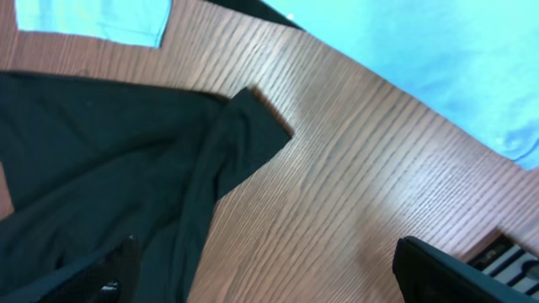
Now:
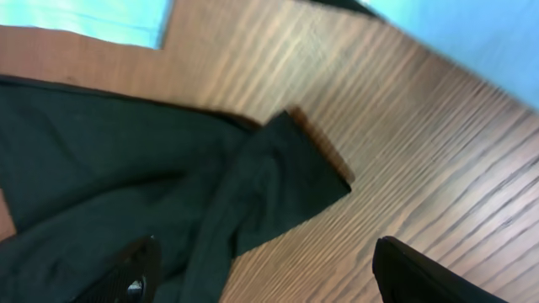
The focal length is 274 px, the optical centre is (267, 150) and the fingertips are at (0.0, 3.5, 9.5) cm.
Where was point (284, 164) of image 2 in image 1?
[248, 123]
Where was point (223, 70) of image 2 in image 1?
[206, 62]
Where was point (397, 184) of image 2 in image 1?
[321, 131]
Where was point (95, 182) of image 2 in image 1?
[100, 154]
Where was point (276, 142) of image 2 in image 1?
[243, 108]
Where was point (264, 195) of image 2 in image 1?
[235, 147]
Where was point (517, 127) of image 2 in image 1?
[380, 90]
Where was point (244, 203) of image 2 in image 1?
[222, 152]
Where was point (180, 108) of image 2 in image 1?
[173, 91]
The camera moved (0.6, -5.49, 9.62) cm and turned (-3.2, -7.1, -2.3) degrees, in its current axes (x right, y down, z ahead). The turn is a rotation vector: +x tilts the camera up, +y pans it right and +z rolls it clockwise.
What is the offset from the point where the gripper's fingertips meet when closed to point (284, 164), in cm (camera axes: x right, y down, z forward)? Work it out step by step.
Same point in image 1: (248, 123)
Lens distortion: small
Without the rotation = (248, 123) rotated by (3.2, 7.1, 2.3) degrees = (283, 107)
Disparity in y = 107 - 164 = -57 px
Pixels from centre = 107 - 150 = -43 px
Depth = (focal length × move down - pixels from centre × move ahead) / disparity = (274 × (-5.49) - (-43) × 9.62) / (-57) = (-1504.26 - (-413.66)) / (-57) = -1090.6 / (-57) = 19.1 cm
Right of the camera = (x - centre x) × depth / focal length = (284 - 267) × 19.1 / 274 = 1.2 cm
Down from the camera = (y - centre y) × depth / focal length = (164 - 150) × 19.1 / 274 = 1.0 cm
From the fingertips = (right, down, depth) - fingertips = (1.2, 1.0, 19.1) - (0.0, 3.5, 9.5) = (1.2, -2.5, 9.6) cm
Between the fingers? no
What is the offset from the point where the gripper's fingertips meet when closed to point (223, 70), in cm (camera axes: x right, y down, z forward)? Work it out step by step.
Same point in image 1: (206, 62)
Lens distortion: small
Without the rotation = (206, 62) rotated by (3.2, 7.1, 2.3) degrees = (244, 45)
Disparity in y = 45 - 70 = -25 px
Pixels from centre = 45 - 150 = -105 px
Depth = (focal length × move down - pixels from centre × move ahead) / disparity = (274 × (-5.49) - (-105) × 9.62) / (-25) = (-1504.26 - (-1010.1)) / (-25) = -494.16 / (-25) = 19.8 cm
Right of the camera = (x - centre x) × depth / focal length = (223 - 267) × 19.8 / 274 = -3.2 cm
Down from the camera = (y - centre y) × depth / focal length = (70 - 150) × 19.8 / 274 = -5.8 cm
From the fingertips = (right, down, depth) - fingertips = (-3.2, -5.8, 19.8) - (0.0, 3.5, 9.5) = (-3.2, -9.3, 10.3) cm
Between the fingers? no
